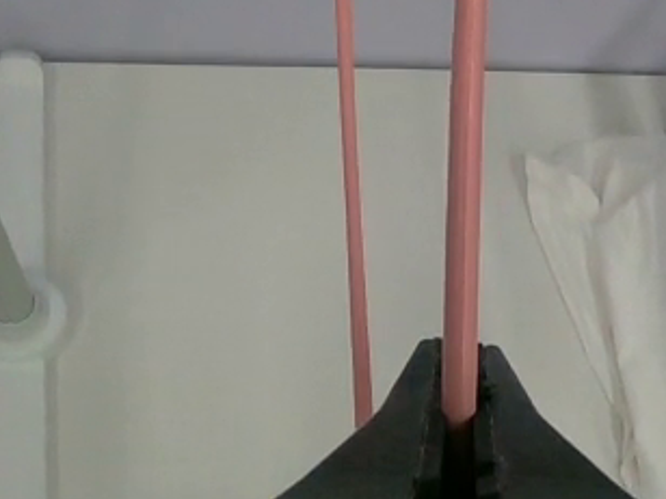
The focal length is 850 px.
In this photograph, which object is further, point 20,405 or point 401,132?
point 401,132

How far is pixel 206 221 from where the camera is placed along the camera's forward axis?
2.006 feet

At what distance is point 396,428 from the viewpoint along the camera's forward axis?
99mm

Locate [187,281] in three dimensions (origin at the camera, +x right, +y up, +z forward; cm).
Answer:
(-9.6, -2.2, 59.4)

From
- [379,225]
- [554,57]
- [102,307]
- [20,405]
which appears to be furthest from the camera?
[554,57]

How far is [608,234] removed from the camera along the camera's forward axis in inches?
24.34

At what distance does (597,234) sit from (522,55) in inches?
6.50

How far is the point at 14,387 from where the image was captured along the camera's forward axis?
53.7 cm

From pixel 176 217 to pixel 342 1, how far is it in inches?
7.38

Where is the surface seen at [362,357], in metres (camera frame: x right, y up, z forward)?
(0.021, -0.074, 0.582)

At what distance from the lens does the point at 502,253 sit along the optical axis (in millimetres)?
633

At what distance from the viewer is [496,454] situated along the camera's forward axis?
9.0 centimetres

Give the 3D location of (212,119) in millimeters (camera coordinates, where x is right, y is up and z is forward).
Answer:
(-85, 95, 640)

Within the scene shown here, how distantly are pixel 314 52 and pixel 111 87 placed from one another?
5.85 inches

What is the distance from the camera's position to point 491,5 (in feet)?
2.012

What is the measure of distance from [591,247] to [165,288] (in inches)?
12.33

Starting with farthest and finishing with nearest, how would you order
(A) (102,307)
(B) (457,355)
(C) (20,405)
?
(A) (102,307) > (C) (20,405) > (B) (457,355)

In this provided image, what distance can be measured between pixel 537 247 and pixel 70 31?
1.205 feet

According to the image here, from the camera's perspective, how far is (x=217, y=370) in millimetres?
575

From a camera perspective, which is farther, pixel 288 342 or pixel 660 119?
pixel 660 119

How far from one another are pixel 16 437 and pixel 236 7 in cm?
30.8

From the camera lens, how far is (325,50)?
65.5 cm

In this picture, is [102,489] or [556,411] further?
[556,411]
